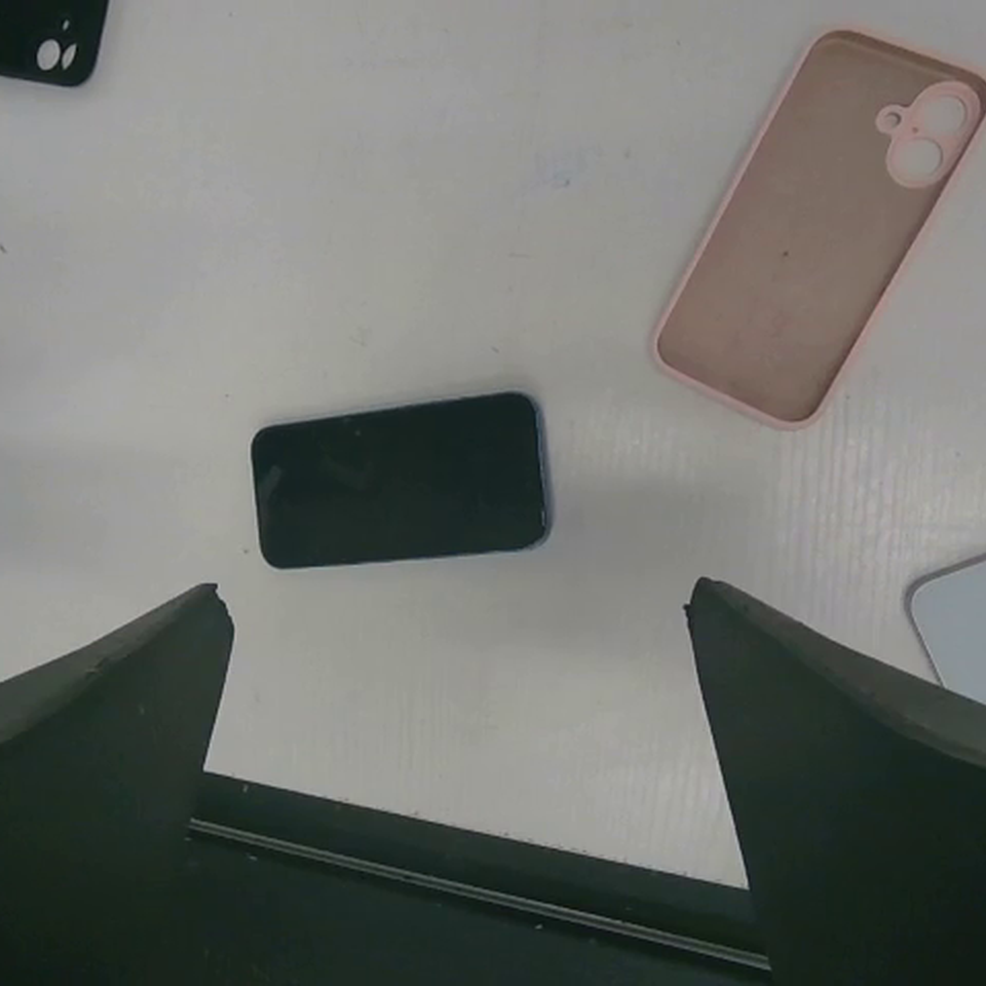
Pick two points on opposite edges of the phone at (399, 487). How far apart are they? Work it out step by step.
Physical span ≈ 7.0 cm
Endpoints: (392, 408), (407, 558)
Apparent span = √((407 - 392)² + (558 - 408)²) = 151 px
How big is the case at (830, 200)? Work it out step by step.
Physical span ≈ 15.1 cm
Endpoints: (718, 398), (915, 52)
Apparent span = √((915 - 718)² + (398 - 52)²) = 398 px
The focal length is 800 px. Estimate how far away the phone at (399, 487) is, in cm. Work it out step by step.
Distance = focal length · physical span / apparent span = 800 · 7.0 / 151 = 37.1 cm
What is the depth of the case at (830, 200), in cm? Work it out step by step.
Distance = focal length · physical span / apparent span = 800 · 15.1 / 398 = 30.4 cm
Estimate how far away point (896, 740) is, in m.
0.078
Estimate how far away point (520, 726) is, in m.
0.368
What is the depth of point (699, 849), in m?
0.347
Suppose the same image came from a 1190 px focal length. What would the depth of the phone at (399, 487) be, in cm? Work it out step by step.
Distance = focal length · physical span / apparent span = 1190 · 7.0 / 151 = 55.2 cm
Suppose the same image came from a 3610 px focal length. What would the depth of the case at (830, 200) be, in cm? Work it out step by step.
Distance = focal length · physical span / apparent span = 3610 · 15.1 / 398 = 137.0 cm
